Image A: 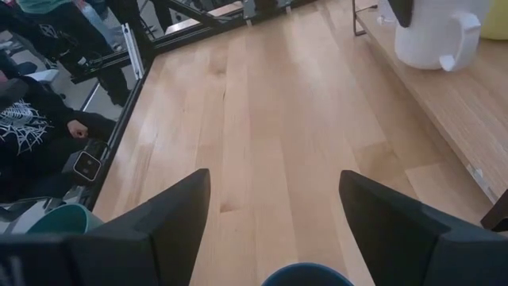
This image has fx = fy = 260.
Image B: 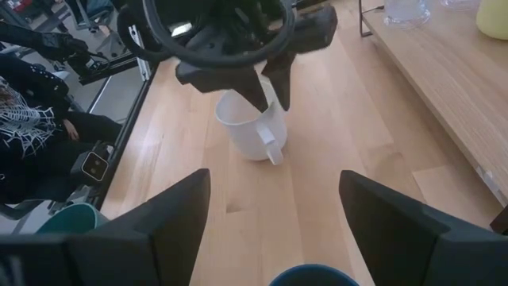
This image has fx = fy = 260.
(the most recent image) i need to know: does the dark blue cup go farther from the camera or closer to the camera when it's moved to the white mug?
farther
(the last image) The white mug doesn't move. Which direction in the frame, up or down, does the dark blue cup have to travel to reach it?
up
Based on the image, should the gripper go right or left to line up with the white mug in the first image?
right
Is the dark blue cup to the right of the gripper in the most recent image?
yes
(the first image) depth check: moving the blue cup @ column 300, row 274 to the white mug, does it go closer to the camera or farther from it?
farther
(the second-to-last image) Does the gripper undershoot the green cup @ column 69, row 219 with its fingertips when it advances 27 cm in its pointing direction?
no
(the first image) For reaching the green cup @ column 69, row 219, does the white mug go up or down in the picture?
down
